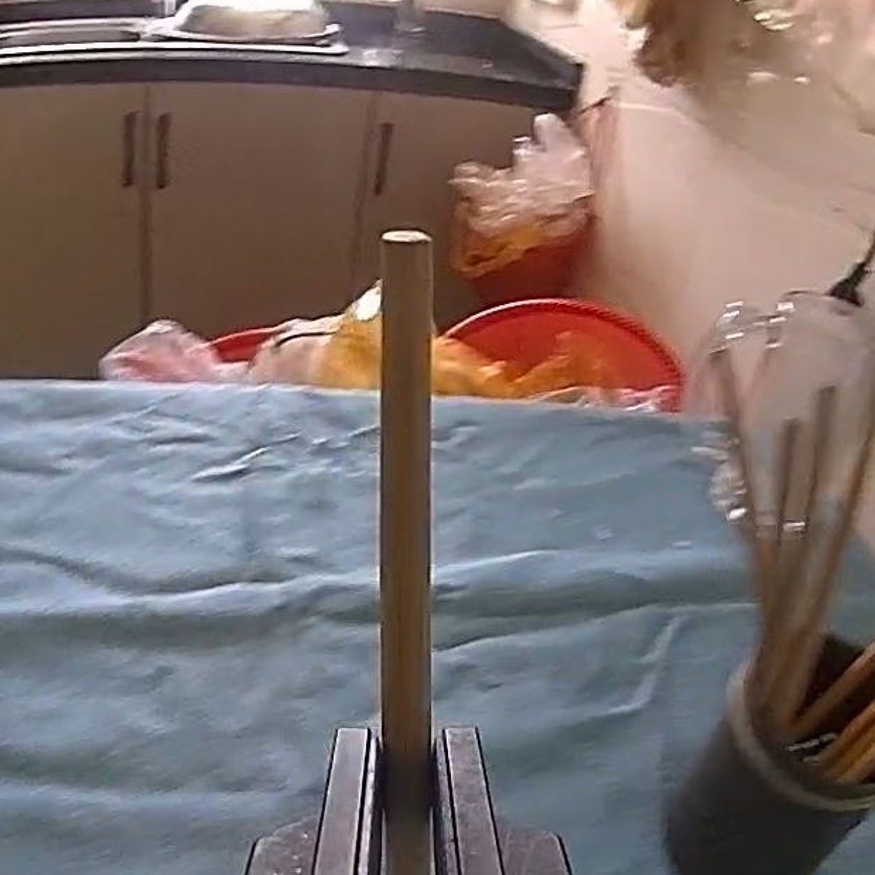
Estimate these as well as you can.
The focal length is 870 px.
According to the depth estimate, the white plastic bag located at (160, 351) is 91 centimetres from the camera.
